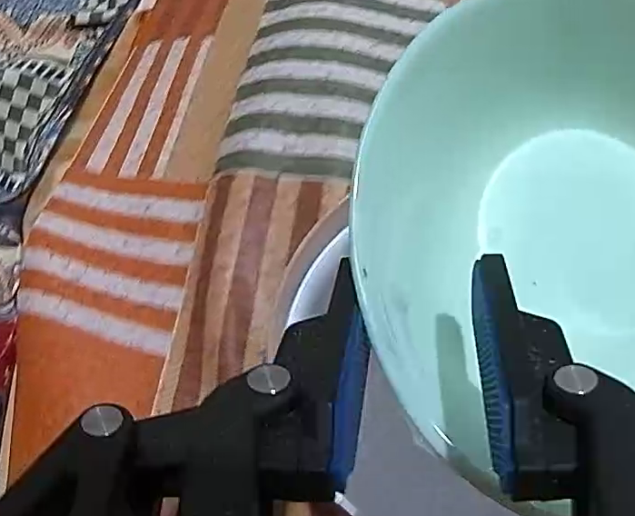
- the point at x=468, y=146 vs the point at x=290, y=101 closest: The point at x=468, y=146
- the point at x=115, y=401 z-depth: 24.9 centimetres
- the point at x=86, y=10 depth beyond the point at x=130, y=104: 12.6 centimetres
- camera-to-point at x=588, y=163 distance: 15.7 centimetres
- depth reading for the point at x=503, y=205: 15.6 centimetres
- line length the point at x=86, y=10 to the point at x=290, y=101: 30.6 centimetres
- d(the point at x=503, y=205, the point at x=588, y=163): 3.3 centimetres
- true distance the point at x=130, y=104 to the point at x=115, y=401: 19.2 centimetres
